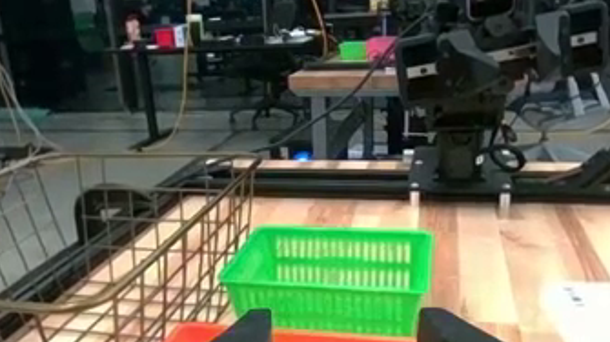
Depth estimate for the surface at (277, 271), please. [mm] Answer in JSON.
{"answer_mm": 494}
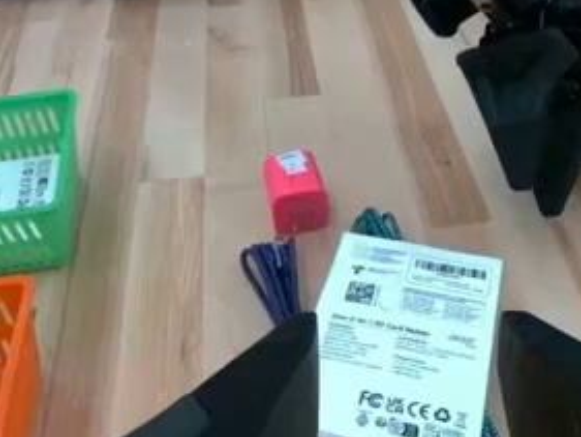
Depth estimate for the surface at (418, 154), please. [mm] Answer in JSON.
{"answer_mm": 462}
